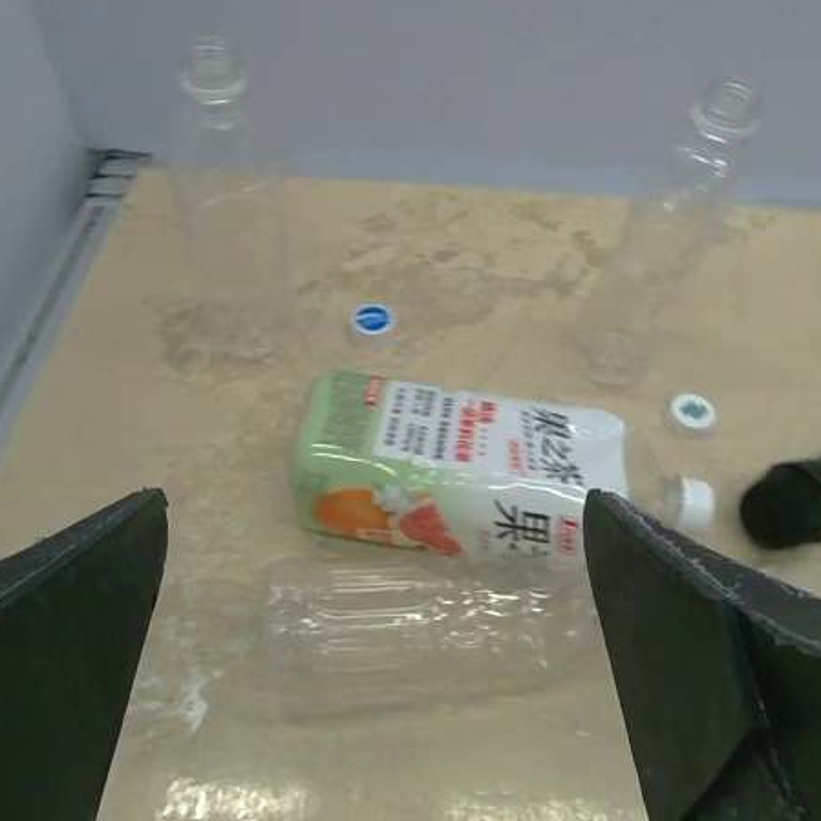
To move the black microphone toward the middle of the image, do I slide it right or left? -> left
From the camera's view, which side of the black microphone, right or left, is nearer to the gripper? -> left
If the gripper's shell got scuffed by the white cap at (x=690, y=414), which side, left or right in the camera's view, would the scuff most likely be on? -> right
